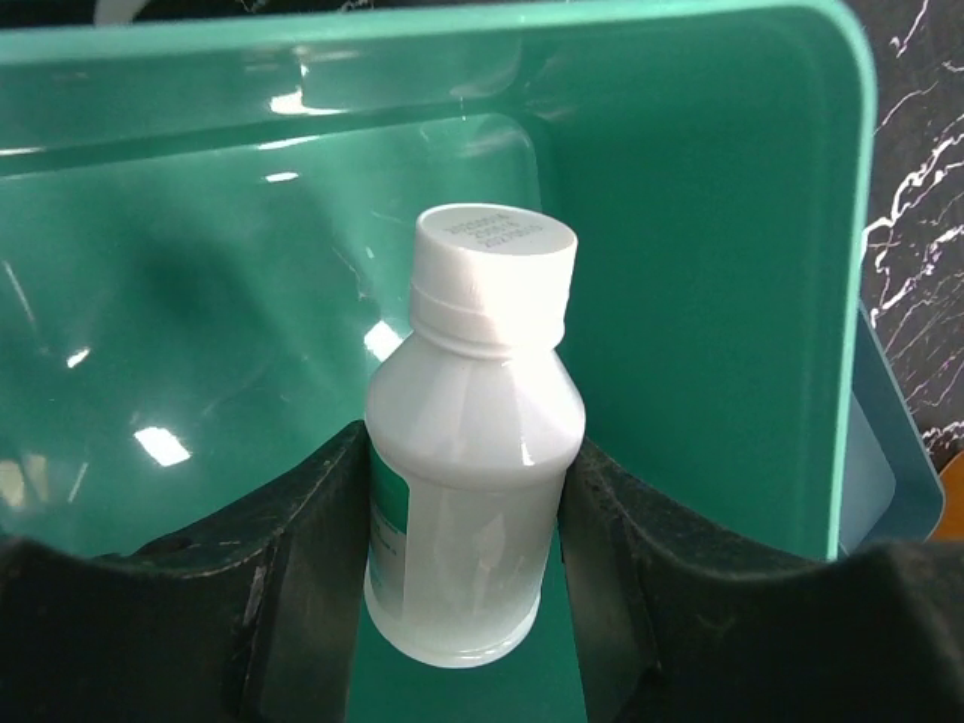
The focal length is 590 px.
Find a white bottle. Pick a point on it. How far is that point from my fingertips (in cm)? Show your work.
Where the fingertips would meet: at (464, 440), depth: about 14.9 cm
White bottle: at (473, 413), depth: about 10.4 cm
Ahead = object depth - fingertip depth = 10.4 - 14.9 = -4.5 cm
Right of the fingertips: about 0.2 cm
Down from the fingertips: about -1.1 cm
Total distance = sqrt(ahead^2 + right^2 + down^2) = sqrt((-4.5)^2 + 0.2^2 + (-1.1)^2) = 4.6 cm
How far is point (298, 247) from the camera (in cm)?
19.5
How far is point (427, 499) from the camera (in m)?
0.109
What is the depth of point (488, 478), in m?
0.104
